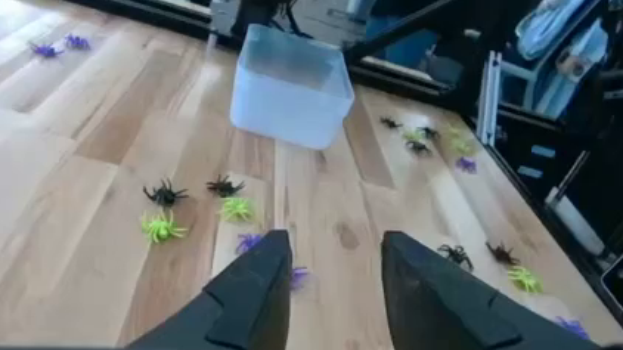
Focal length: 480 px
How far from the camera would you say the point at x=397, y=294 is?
94 millimeters

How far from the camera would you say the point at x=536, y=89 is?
2031 millimeters

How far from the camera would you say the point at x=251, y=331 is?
62 millimeters

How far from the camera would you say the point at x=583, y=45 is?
1846 millimeters

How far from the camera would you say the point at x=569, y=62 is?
1897 millimeters

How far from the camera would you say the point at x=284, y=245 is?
95 millimeters

